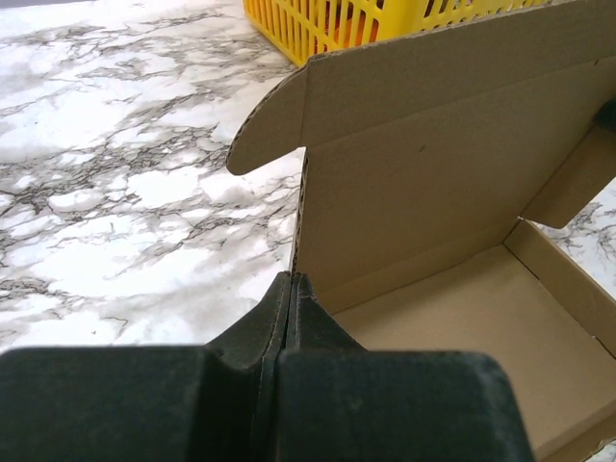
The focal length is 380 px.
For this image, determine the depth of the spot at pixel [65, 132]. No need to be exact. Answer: 34 cm.
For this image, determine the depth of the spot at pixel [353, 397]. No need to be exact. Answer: 3 cm.
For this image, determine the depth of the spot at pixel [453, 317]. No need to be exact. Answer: 26 cm.
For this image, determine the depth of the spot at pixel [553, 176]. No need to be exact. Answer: 24 cm.
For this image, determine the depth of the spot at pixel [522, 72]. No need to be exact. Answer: 15 cm.
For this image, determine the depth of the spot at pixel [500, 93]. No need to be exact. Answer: 15 cm.
